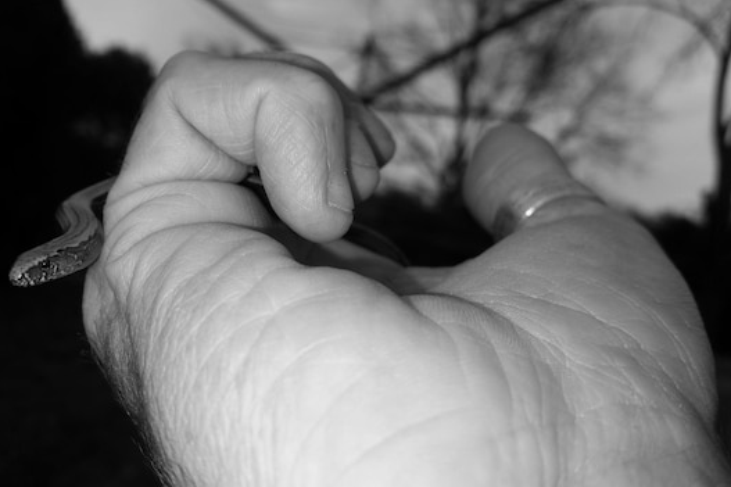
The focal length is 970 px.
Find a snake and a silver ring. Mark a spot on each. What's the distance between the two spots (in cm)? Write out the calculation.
Snake: at (92, 237), depth ≈ 22.9 cm
Silver ring: at (536, 204), depth ≈ 19.4 cm
Offset in the image plane ≈ 9.7 cm
Depth offset = 22.9 - 19.4 = 3.5 cm
Total distance = sqrt(offset in the image plane^2 + depth offset^2) = sqrt(9.7^2 + 3.5^2) = 10.3 cm
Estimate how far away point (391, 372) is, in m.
0.132
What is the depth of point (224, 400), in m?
0.136
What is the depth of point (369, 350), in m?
0.133
